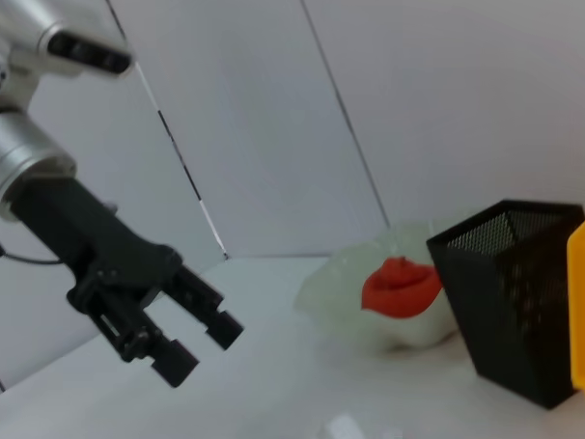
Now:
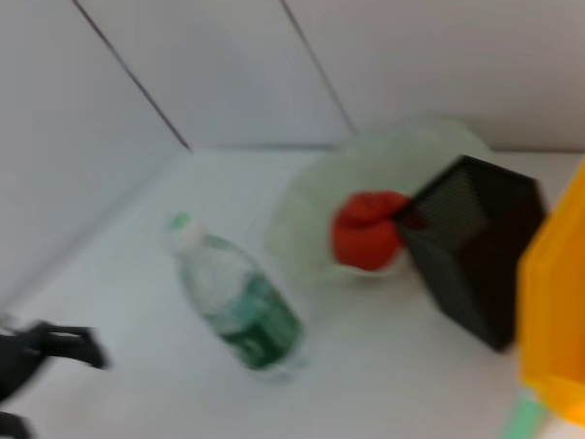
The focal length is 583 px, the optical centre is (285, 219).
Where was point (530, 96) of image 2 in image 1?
[574, 188]
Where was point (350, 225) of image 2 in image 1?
[380, 282]
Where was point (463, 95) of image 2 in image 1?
[507, 188]
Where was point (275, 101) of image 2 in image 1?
[321, 201]
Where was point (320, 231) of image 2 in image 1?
[347, 300]
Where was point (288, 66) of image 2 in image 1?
[339, 162]
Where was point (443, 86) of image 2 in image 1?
[488, 179]
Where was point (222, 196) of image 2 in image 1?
[251, 289]
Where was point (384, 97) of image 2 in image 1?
[428, 193]
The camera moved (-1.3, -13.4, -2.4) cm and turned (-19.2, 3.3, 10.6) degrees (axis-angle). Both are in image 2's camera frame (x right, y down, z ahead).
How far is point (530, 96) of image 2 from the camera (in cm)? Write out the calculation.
In image 1: (574, 188)
Lens distortion: small
Without the rotation = (574, 188) rotated by (19.2, -3.3, -10.6) degrees = (528, -70)
Parallax in y = -70 - 96 = -166 px
Pixels from centre = -70 - 219 = -289 px
Depth = (focal length * move down - pixels from centre * move ahead) / parallax = (583 * (-13.4) - (-289) * (-2.4)) / (-166) = (-7812.2 - 693.6) / (-166) = -8505.8 / (-166) = 51.2 cm
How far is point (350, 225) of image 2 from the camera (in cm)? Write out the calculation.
In image 1: (380, 282)
Lens distortion: small
Without the rotation = (380, 282) rotated by (19.2, -3.3, -10.6) degrees = (339, 69)
Parallax in y = 69 - 225 = -156 px
Pixels from centre = 69 - 219 = -150 px
Depth = (focal length * move down - pixels from centre * move ahead) / parallax = (583 * (-13.4) - (-150) * (-2.4)) / (-156) = (-7812.2 - 360) / (-156) = -8172.2 / (-156) = 52.4 cm
